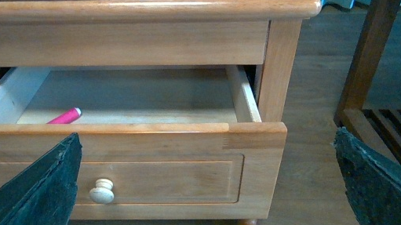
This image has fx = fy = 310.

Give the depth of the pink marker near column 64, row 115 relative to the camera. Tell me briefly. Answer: Looks like 47.6 cm.
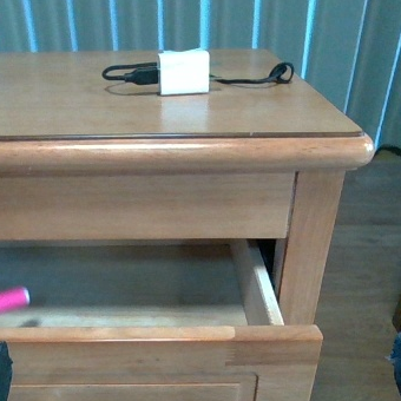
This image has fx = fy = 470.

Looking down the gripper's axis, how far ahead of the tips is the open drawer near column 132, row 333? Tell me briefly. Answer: About 16.2 cm along the axis.
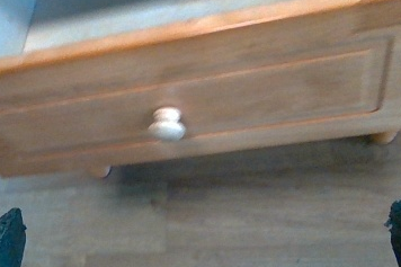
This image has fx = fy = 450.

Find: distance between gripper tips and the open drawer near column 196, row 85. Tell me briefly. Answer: Something like 20.7 cm.
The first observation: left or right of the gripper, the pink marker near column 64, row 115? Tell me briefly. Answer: left
